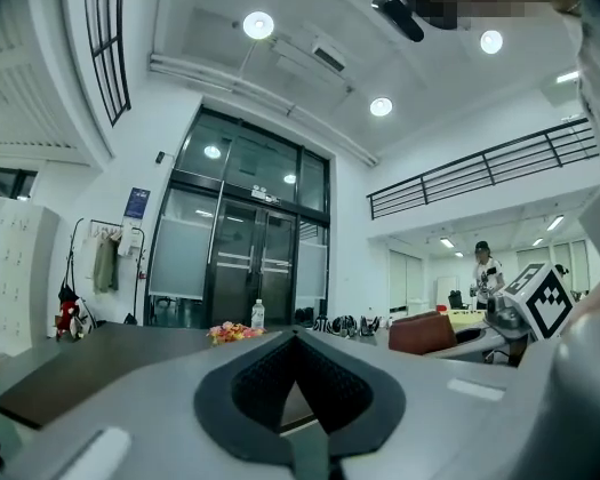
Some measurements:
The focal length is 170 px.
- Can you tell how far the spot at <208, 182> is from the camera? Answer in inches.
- 104.1 in
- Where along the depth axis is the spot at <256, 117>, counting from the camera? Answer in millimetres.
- 3164 mm
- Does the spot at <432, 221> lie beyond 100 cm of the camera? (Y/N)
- Y
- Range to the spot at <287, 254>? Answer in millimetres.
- 3337 mm
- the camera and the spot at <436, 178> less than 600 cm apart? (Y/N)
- Y
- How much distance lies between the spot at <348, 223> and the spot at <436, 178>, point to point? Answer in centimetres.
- 223.1 cm
